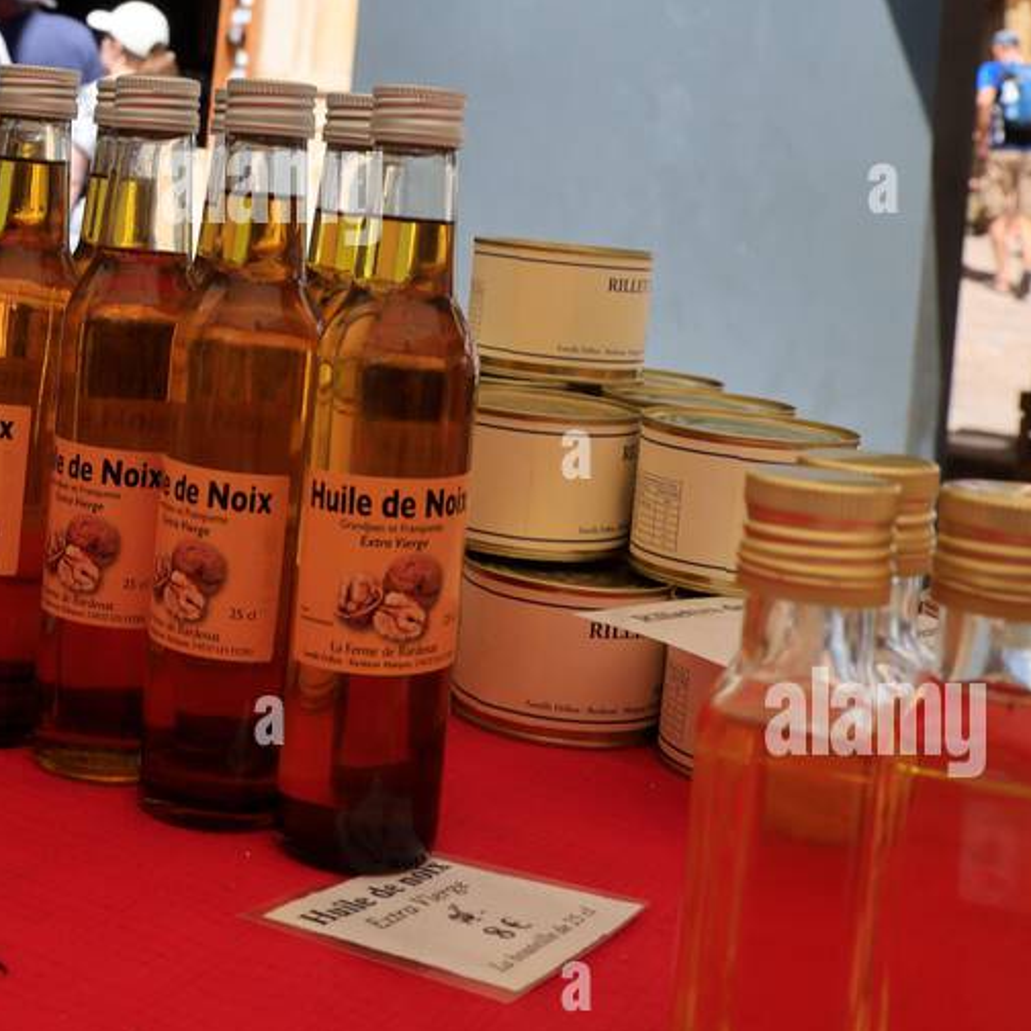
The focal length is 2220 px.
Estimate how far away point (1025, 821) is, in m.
0.466
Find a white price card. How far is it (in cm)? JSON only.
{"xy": [461, 921], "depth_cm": 59.0}
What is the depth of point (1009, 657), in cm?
47.0
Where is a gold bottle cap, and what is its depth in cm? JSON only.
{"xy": [819, 532], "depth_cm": 45.4}
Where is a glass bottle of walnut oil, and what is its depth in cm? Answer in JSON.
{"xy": [381, 520], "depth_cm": 59.7}
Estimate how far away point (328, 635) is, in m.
0.599
